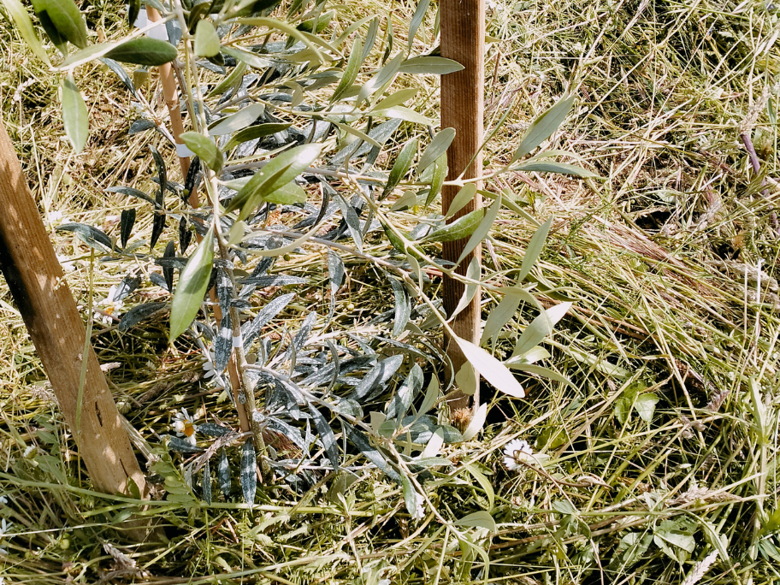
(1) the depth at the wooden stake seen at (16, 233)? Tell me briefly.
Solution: Around 0.783 m.
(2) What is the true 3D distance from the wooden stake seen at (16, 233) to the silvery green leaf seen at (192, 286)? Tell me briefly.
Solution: About 0.176 m.
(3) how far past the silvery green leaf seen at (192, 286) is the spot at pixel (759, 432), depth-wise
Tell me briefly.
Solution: Something like 0.310 m.
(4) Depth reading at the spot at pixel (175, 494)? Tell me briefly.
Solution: 0.929 m or so.
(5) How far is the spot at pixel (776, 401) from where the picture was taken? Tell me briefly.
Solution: 1.021 m, roughly.
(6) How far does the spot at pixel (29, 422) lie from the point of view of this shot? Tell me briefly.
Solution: 1.050 m from the camera.
